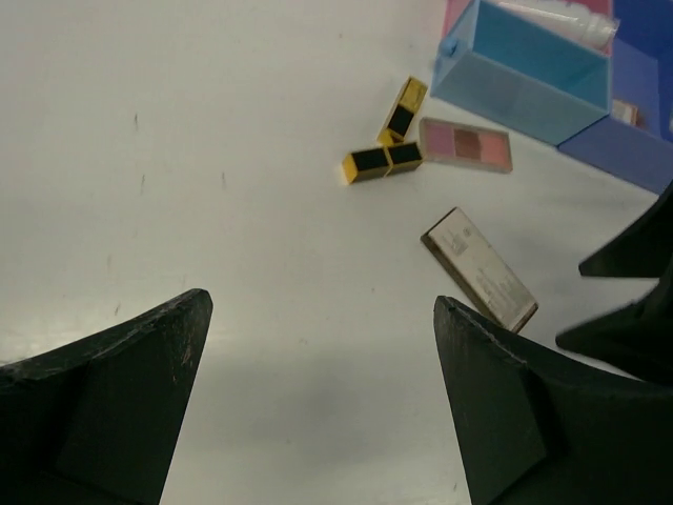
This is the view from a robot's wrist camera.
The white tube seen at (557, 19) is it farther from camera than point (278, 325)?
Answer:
Yes.
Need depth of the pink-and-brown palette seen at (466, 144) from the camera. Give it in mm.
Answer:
The depth is 433 millimeters.
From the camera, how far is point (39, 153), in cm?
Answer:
Roughly 31.7 centimeters.
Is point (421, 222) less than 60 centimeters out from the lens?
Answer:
Yes.
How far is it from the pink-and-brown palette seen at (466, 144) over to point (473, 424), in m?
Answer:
That's roughly 0.378 meters.
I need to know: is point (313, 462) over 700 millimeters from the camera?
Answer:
No.
